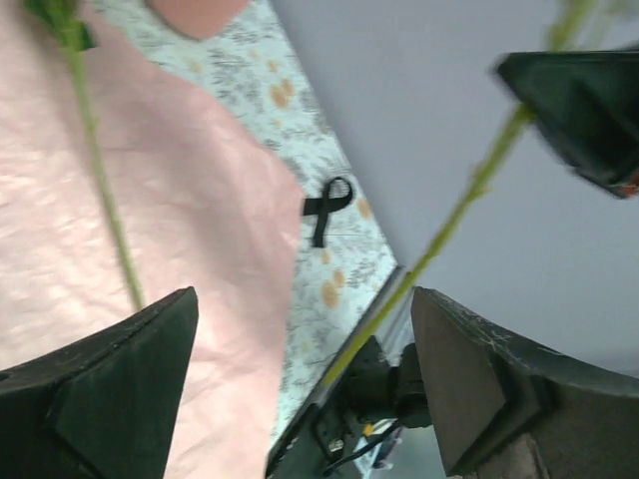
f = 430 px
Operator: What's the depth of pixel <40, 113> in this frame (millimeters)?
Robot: ~344mm.
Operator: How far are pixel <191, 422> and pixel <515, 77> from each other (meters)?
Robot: ~0.354m.
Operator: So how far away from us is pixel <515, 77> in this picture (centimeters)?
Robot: ~21.7cm.
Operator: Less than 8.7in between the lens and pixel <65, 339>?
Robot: No.
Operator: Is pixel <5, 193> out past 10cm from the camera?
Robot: Yes.
